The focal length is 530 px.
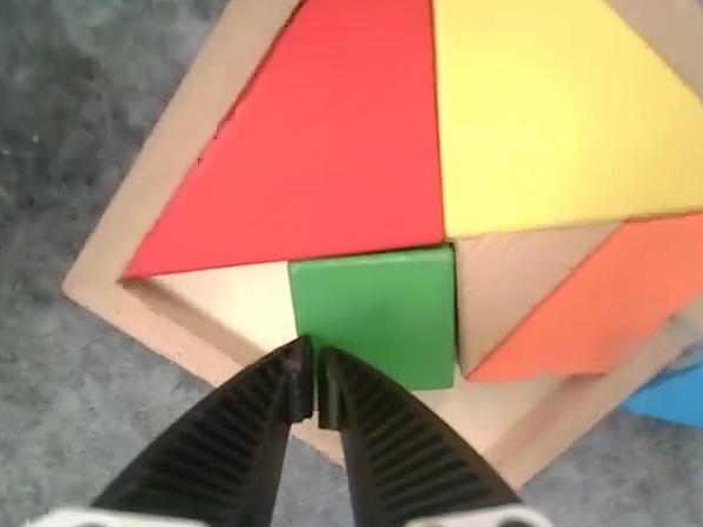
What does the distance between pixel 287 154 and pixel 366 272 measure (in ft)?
0.095

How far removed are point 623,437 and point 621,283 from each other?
5.2 cm

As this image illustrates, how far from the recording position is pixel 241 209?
10.5cm

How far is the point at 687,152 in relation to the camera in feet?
0.339

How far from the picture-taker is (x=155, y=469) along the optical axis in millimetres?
84

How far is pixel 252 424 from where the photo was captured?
3.71 inches

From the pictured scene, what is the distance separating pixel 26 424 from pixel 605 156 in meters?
0.147

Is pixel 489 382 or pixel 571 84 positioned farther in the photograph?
pixel 489 382

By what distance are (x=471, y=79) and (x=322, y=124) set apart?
0.094ft

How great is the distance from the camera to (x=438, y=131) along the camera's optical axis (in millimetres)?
102

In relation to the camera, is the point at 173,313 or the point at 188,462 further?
the point at 173,313

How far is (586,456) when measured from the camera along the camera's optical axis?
0.144 metres

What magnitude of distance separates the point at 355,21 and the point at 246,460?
7.7 centimetres

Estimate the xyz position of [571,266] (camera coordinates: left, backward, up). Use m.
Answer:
(-0.046, -0.112, -0.001)

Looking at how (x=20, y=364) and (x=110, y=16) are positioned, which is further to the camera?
(x=20, y=364)

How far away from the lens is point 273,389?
0.339 feet

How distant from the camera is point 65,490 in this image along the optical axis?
0.142 meters

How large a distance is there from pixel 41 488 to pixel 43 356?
0.042 m

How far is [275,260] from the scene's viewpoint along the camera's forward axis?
109 millimetres

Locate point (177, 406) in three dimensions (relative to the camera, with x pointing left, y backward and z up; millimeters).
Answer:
(44, -133, -36)

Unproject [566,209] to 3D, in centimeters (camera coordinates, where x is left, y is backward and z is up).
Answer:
(-4.3, -10.7, 1.1)
